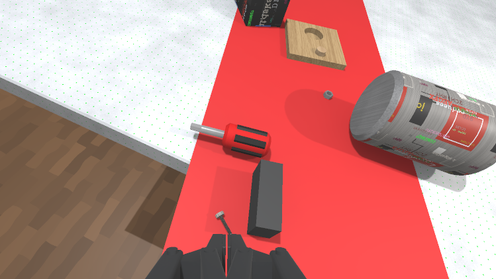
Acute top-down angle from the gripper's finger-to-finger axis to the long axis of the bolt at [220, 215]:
59 degrees
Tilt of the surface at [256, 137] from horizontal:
6 degrees
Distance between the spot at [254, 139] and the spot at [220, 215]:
7 cm
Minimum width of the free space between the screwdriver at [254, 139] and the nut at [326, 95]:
11 cm
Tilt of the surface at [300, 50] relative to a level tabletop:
0 degrees
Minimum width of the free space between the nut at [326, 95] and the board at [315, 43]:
5 cm
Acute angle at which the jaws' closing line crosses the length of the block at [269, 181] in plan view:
82 degrees
